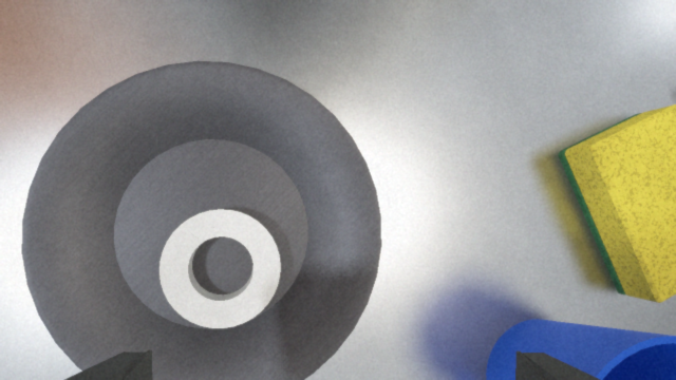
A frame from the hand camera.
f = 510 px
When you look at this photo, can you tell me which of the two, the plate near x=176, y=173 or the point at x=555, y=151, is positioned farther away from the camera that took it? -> The point at x=555, y=151.
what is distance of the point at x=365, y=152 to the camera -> ~29.5 cm.
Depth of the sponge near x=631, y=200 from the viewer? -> ~28.5 cm.
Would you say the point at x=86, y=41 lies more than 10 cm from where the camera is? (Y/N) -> Y.
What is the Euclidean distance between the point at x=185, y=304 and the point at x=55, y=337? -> ~6.3 cm.
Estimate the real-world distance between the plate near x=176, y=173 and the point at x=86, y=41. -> ~8.4 cm.
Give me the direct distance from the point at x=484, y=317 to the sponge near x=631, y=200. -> ~10.5 cm.
